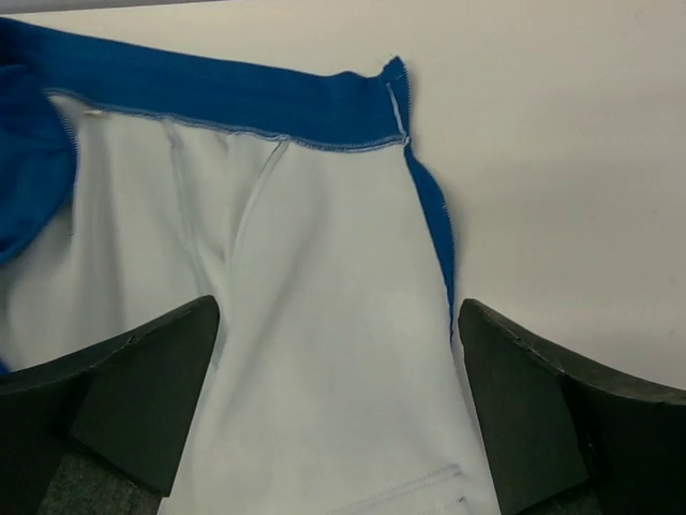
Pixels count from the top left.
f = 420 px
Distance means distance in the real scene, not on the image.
> Measure point (602, 243) to point (600, 347), straight line.
8.0 centimeters
> Measure point (430, 277) to point (304, 396), straight line.
13.3 centimeters
> Measure point (131, 357) to point (381, 69), straight line.
34.0 centimeters
